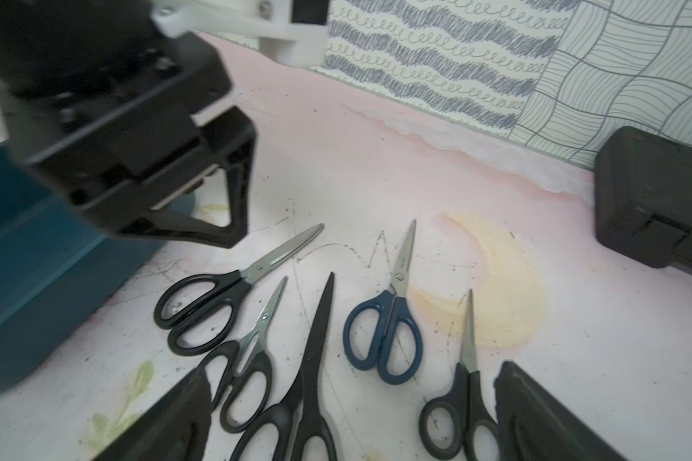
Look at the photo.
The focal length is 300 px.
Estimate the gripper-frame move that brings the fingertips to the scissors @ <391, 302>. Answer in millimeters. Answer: The fingertips will meet the scissors @ <391, 302> after a gripper-frame move of 36 millimeters right, 108 millimeters down and 149 millimeters forward.
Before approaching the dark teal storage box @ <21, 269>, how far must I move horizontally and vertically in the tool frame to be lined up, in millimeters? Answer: The in-plane displacement from the gripper axis to the dark teal storage box @ <21, 269> amounts to 297 millimeters left and 78 millimeters down.
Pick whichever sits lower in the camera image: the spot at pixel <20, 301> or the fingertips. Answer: The fingertips are lower in the camera image.
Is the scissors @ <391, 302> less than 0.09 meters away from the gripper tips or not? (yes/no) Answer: No.
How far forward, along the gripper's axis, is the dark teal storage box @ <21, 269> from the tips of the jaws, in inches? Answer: The axial distance from the jaws to the dark teal storage box @ <21, 269> is 6.0 inches.
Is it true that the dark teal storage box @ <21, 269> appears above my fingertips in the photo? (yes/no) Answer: Yes.
